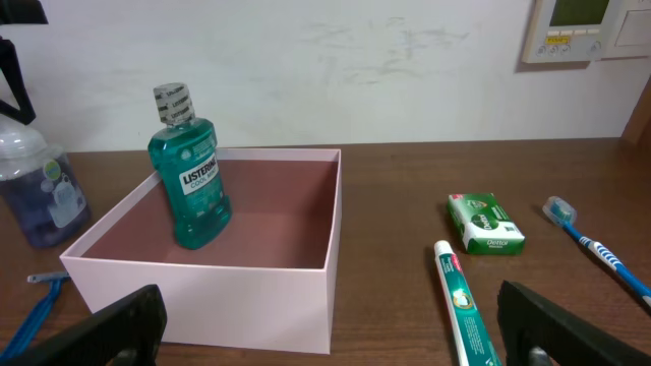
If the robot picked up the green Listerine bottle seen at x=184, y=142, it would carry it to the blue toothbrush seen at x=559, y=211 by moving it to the right in the frame.
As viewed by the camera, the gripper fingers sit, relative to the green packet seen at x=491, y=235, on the left.
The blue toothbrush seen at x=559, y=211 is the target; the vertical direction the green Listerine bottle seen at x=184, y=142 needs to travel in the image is down.
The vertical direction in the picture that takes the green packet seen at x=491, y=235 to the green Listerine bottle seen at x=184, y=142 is up.
